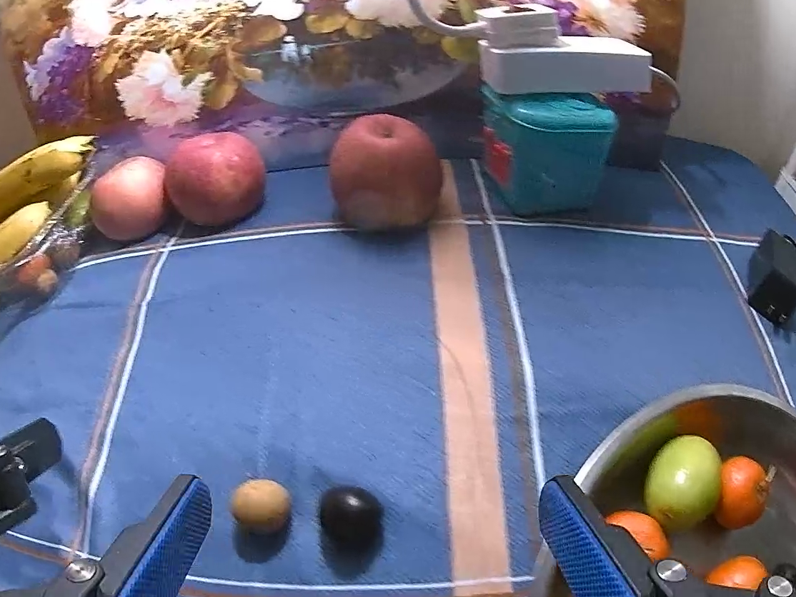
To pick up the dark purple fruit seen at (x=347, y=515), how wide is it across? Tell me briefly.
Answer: 2.6 centimetres or so.
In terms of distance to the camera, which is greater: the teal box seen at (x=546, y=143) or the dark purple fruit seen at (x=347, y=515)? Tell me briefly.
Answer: My answer is the teal box.
